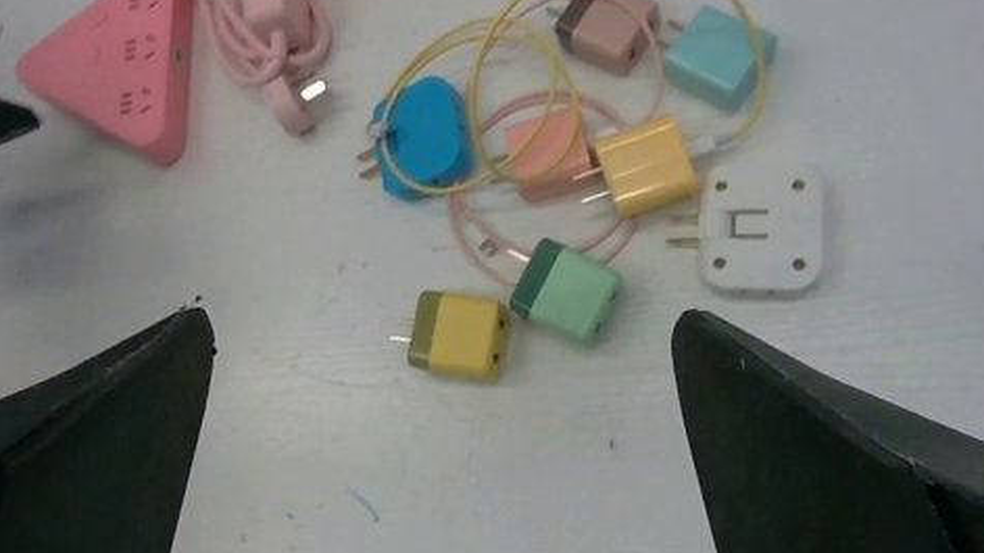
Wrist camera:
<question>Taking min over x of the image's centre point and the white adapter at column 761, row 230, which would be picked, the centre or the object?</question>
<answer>the centre</answer>
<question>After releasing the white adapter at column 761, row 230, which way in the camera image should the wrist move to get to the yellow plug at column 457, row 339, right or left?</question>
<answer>left</answer>
